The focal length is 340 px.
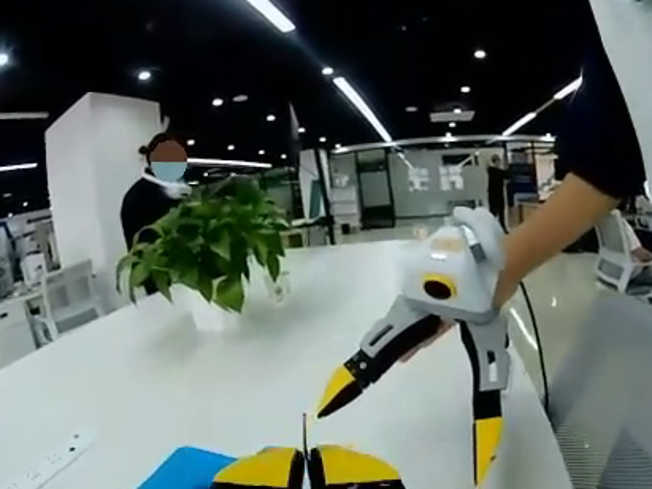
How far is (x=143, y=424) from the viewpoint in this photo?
36.5 cm

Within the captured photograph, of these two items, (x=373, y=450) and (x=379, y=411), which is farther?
(x=379, y=411)

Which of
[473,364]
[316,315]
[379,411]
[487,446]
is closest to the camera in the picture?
[487,446]

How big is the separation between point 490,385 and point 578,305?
132.36 inches

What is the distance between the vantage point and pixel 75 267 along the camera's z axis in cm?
200.8

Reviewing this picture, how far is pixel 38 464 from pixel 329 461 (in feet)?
1.52

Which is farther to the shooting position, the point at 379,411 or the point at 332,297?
the point at 332,297

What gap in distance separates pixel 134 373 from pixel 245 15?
328.5 centimetres

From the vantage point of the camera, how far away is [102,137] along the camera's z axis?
2.70m

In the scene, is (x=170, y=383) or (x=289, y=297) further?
(x=289, y=297)

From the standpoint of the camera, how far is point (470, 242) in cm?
23.5

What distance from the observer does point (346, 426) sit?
0.35 metres

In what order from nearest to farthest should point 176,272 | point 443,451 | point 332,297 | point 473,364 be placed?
point 473,364 < point 443,451 < point 176,272 < point 332,297

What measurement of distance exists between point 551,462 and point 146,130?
4099mm

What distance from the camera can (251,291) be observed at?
1.06 meters

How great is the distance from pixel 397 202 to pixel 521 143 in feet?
8.88

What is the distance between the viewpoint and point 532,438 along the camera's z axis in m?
0.27

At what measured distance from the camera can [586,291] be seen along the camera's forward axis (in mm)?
2869

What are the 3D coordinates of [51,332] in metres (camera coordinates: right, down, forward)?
(-1.970, 0.551, 1.748)

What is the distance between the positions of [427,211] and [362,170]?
1.36m

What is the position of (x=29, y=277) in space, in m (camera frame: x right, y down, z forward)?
(-2.908, 0.182, 2.332)

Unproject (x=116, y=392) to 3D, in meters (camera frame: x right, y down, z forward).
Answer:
(-0.362, 0.244, 0.452)

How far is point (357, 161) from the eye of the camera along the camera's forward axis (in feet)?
19.25
